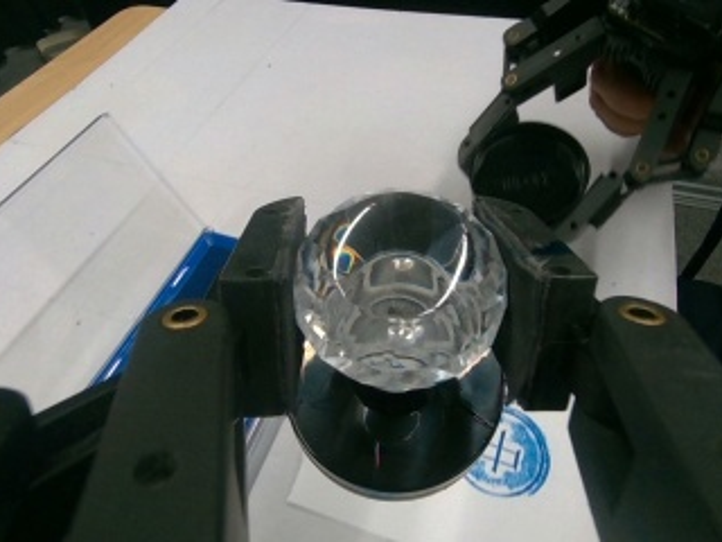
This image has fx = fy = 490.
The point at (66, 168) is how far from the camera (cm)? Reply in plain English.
I'd estimate 23 centimetres.

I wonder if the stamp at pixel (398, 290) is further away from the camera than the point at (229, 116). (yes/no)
No

